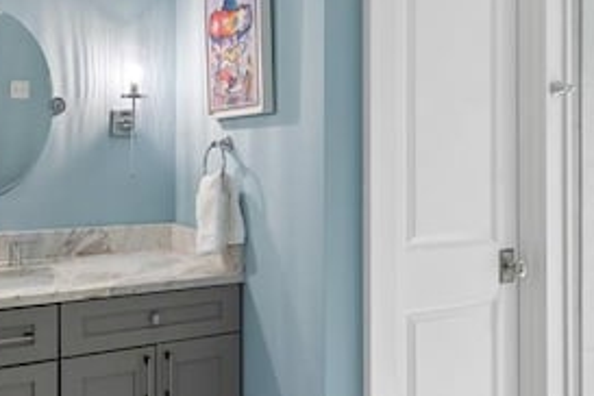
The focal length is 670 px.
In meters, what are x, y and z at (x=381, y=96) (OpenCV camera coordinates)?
(0.23, -0.29, 1.92)

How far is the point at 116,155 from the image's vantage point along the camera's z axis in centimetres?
264

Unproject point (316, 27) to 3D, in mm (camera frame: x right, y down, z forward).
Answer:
(49, -479, 1874)

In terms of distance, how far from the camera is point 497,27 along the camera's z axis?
7.36ft

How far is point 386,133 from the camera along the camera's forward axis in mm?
1947

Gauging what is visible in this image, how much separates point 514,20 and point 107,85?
149cm

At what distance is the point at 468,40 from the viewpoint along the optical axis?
7.11ft

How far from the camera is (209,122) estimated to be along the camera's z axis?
247 centimetres

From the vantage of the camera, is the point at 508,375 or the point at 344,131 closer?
the point at 344,131

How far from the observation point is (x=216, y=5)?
230 cm

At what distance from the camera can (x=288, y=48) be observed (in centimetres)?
201

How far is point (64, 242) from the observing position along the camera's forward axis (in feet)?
8.26

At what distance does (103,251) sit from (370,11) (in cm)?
142

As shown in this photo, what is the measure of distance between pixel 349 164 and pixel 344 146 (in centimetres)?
5

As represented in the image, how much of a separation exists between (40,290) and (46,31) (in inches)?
41.6

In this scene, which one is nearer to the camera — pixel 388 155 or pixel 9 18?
pixel 388 155

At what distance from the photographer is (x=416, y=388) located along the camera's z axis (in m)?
2.16

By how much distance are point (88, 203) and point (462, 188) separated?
1378 mm

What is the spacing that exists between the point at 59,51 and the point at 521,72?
1.64 metres

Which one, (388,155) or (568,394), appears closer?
(388,155)

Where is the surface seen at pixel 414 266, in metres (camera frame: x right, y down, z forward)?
(0.33, 0.19, 2.11)
